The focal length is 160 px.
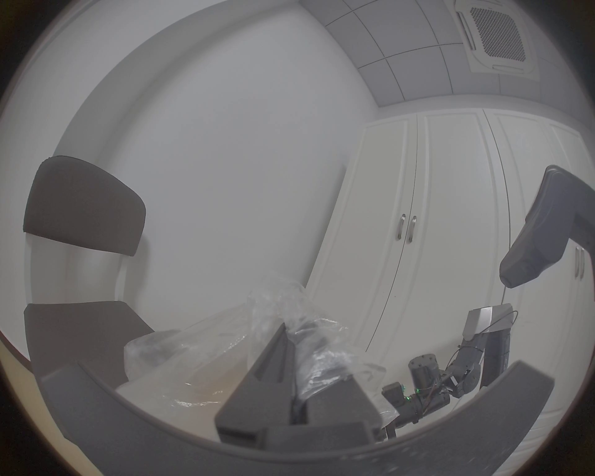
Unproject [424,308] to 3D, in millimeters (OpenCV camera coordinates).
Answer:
(434, 236, 430)

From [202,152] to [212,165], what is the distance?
0.229 ft

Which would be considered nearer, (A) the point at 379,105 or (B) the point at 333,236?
(B) the point at 333,236

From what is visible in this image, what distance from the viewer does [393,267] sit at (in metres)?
0.554

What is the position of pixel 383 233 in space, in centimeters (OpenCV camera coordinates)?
(36.2, -2.2, 62.7)

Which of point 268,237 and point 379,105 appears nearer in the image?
point 268,237

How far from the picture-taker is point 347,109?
1168mm

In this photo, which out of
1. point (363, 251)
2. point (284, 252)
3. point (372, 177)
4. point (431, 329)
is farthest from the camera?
point (284, 252)

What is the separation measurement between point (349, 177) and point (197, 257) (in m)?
0.880

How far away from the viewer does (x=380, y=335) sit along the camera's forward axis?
0.494m

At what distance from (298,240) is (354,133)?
44.46 inches

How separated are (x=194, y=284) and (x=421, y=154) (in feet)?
4.017

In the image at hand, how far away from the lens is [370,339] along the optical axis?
0.513m

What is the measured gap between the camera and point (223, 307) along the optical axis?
744 mm

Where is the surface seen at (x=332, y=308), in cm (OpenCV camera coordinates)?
(15.5, 30.8, 66.5)

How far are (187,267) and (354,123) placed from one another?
1706 mm

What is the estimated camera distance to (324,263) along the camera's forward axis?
2.559 feet

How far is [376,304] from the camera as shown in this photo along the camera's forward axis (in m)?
0.551

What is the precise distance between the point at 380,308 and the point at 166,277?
87.0cm

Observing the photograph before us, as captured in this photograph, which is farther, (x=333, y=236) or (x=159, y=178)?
(x=333, y=236)

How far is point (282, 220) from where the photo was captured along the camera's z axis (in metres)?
0.913

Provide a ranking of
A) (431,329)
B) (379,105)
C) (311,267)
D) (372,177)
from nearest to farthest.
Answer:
(431,329)
(372,177)
(311,267)
(379,105)

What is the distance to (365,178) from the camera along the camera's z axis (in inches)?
30.57
